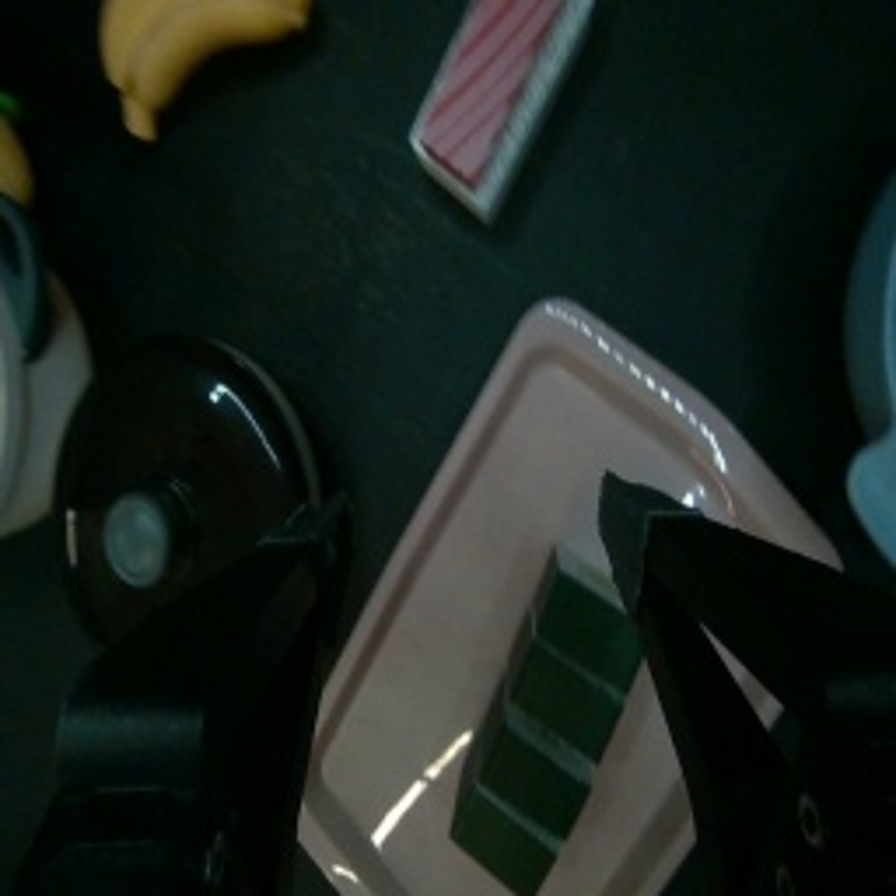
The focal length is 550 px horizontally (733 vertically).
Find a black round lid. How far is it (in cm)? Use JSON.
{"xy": [159, 474], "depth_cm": 20.6}
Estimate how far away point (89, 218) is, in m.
0.245
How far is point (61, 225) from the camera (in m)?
0.247
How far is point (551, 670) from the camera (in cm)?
18.5
